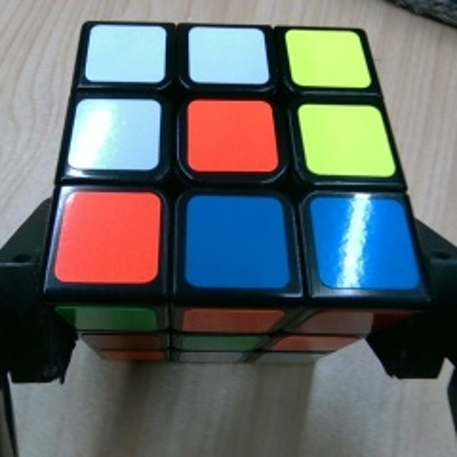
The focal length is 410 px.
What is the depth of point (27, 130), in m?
0.14
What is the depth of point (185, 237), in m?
0.06
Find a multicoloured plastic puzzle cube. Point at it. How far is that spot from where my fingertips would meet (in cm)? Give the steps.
Where the fingertips would meet: at (221, 236), depth ≈ 11.2 cm
Multicoloured plastic puzzle cube: at (233, 250), depth ≈ 6.3 cm
Forward = object depth - fingertip depth = 6.3 - 11.2 = -4.9 cm
Right of the fingertips ≈ -0.2 cm
Down from the fingertips ≈ 0.1 cm
Total distance = √(forward² + right² + down²) = √((-4.9)² + (-0.2)² + 0.1²) = 4.9 cm
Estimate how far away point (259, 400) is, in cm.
10.3
